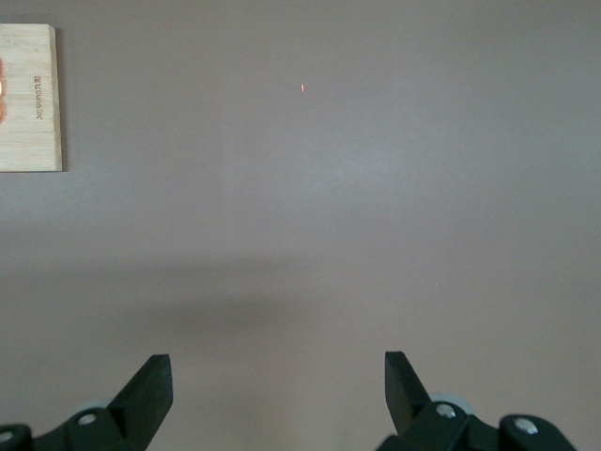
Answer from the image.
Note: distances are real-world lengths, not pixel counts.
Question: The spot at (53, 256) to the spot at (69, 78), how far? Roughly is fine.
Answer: around 12 in

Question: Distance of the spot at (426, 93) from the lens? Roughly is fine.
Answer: around 24 in

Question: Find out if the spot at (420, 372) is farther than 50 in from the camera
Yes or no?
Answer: no

